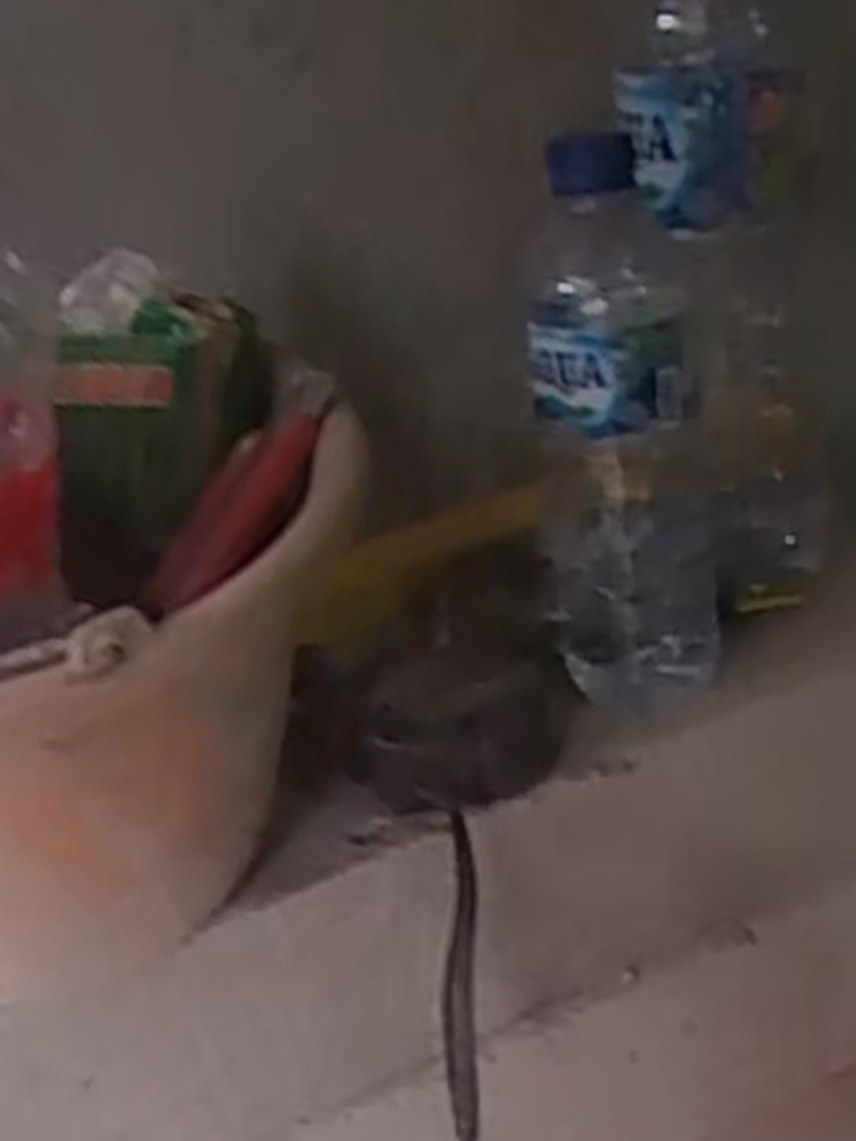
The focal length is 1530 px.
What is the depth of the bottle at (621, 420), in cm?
61.0
